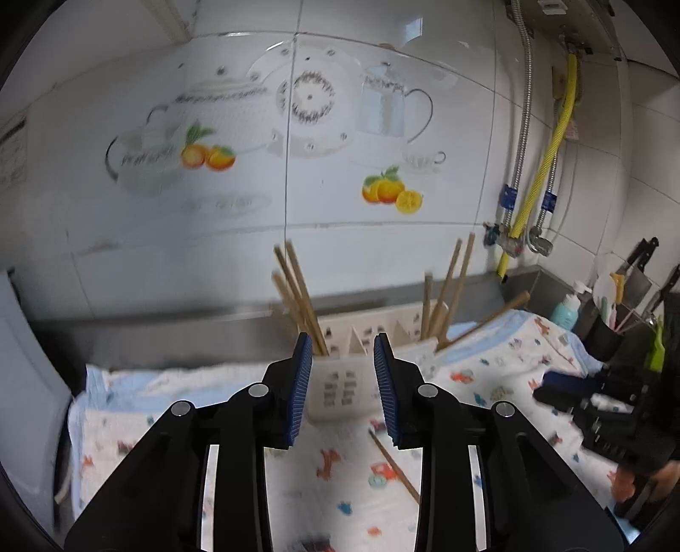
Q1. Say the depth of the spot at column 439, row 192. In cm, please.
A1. The spot at column 439, row 192 sits about 37.2 cm away.

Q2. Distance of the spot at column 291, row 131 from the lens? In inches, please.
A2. Around 10.5 in.

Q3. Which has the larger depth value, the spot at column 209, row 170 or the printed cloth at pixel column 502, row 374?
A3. The printed cloth at pixel column 502, row 374, it's more distant.

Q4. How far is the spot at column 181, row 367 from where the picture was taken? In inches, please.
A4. Approximately 13.0 in.

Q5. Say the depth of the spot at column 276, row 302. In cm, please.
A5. Its depth is about 36.5 cm.

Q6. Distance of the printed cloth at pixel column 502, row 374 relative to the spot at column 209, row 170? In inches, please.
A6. ~21.9 in

